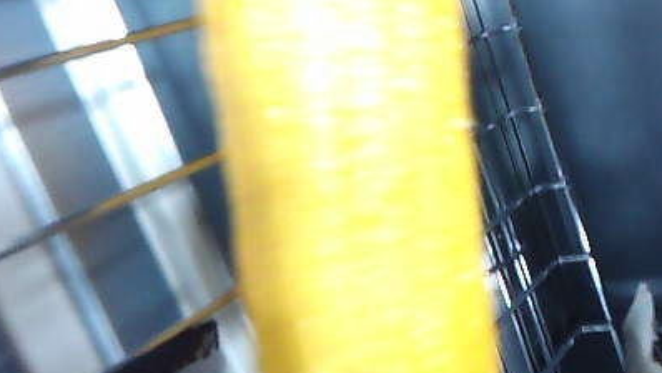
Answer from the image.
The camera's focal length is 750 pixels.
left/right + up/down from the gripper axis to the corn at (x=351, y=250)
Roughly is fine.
It needs 12 millimetres left and 22 millimetres up.
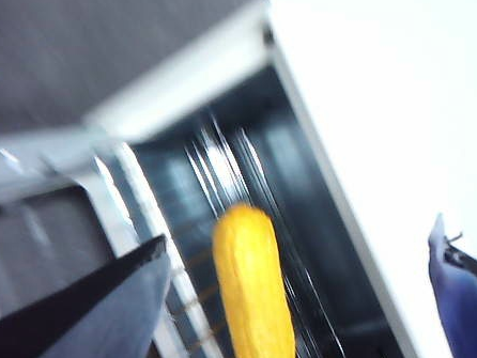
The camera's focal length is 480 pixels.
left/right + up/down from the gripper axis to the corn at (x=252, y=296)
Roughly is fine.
It needs 32 millimetres left and 126 millimetres down.
